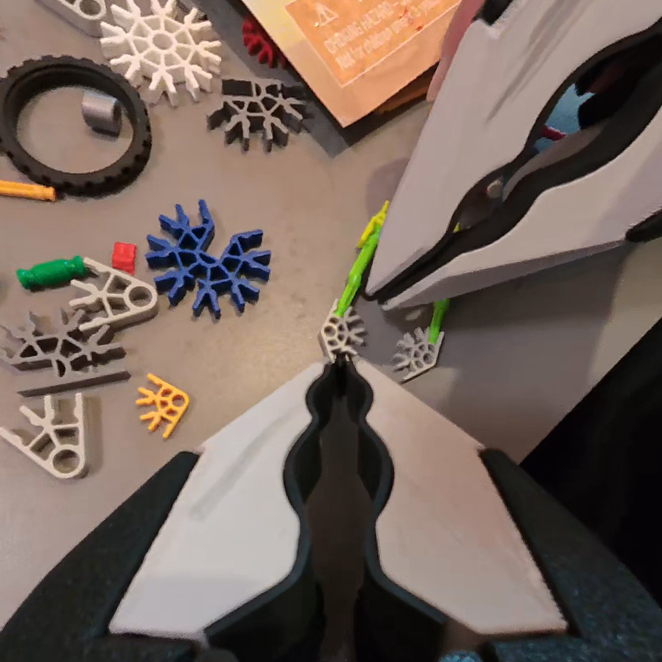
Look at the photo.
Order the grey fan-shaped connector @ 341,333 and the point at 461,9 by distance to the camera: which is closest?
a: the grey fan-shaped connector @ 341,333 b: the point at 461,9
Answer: b: the point at 461,9
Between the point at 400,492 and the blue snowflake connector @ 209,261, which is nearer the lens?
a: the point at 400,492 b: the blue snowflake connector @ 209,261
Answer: a: the point at 400,492
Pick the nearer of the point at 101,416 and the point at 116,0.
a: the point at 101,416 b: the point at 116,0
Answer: a: the point at 101,416
